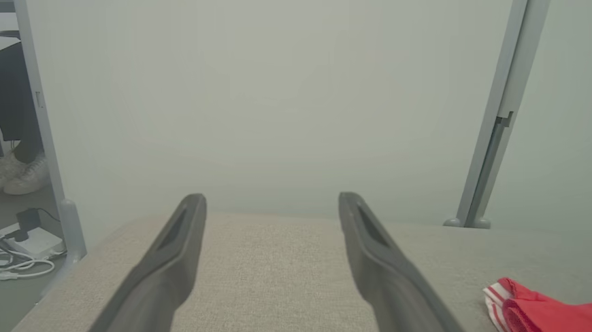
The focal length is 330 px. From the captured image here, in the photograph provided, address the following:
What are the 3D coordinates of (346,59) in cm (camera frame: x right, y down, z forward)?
(10.2, -22.0, 70.1)

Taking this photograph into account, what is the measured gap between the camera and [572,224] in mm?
831

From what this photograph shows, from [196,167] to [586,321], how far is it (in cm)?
70.4

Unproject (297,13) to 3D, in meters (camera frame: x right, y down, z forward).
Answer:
(0.003, -0.302, 0.669)

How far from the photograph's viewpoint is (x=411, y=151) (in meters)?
0.769

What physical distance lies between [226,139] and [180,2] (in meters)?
0.291

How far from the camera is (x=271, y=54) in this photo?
69.4cm

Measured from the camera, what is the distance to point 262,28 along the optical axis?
677 millimetres

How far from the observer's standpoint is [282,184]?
793 mm

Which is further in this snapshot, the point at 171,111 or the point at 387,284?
the point at 171,111

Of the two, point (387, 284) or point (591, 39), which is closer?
point (387, 284)

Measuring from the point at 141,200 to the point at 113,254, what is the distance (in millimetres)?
411

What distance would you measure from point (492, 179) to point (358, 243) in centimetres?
84.4

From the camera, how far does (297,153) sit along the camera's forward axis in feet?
2.518

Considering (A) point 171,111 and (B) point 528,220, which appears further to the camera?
(B) point 528,220

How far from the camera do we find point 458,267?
408mm

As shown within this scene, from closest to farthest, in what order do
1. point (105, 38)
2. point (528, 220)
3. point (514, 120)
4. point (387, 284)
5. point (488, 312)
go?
1. point (387, 284)
2. point (488, 312)
3. point (105, 38)
4. point (514, 120)
5. point (528, 220)

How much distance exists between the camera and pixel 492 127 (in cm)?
75.5

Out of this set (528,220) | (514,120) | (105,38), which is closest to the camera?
(105,38)

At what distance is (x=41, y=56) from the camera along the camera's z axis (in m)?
0.680

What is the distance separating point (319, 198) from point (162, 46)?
1.583ft

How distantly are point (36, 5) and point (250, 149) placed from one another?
0.528 meters

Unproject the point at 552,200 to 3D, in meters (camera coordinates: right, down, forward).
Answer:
(0.615, 0.084, 0.813)
